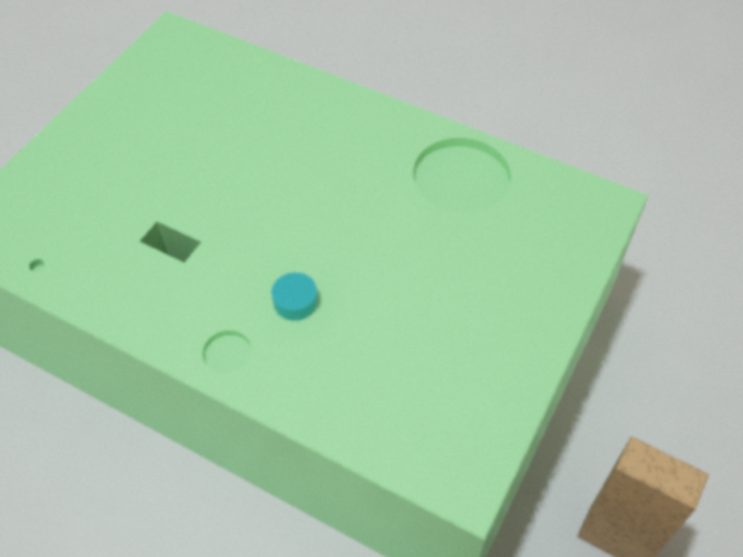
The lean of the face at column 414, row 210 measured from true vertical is 90°.
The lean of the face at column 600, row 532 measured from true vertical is 0°.
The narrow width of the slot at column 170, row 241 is 10 millimetres.
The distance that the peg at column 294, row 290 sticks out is 7 millimetres.
